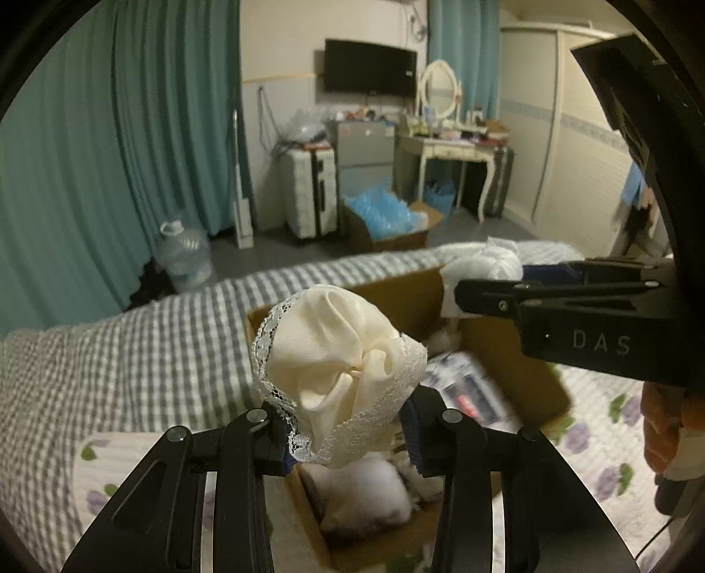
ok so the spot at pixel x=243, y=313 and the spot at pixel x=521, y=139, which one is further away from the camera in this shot the spot at pixel x=521, y=139
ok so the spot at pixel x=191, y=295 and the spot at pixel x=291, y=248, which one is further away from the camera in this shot the spot at pixel x=291, y=248
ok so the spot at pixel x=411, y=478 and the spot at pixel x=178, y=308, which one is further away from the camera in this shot the spot at pixel x=178, y=308
